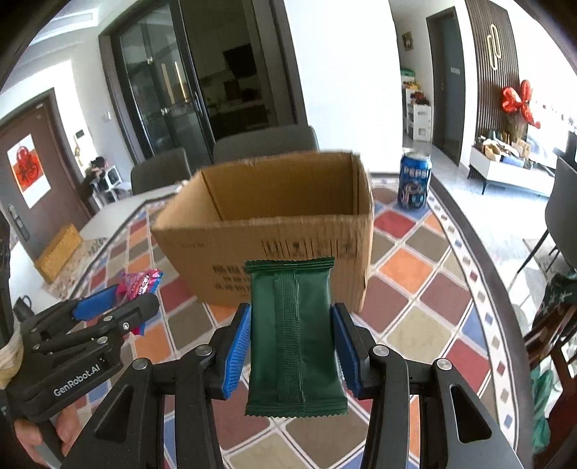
quick check: the spot at pixel (407, 207) or the spot at pixel (321, 304) closer to cam?
[1] the spot at pixel (407, 207)
[2] the spot at pixel (321, 304)

2

Need to know how much deeper the spot at pixel (233, 244) is than the spot at pixel (137, 364).
[1] 205 mm
[2] 139 mm

2

What distance is the spot at pixel (321, 278) from the camera at?
[1] 71 mm
[2] 222 mm
[3] 126 mm
[4] 40 mm

3

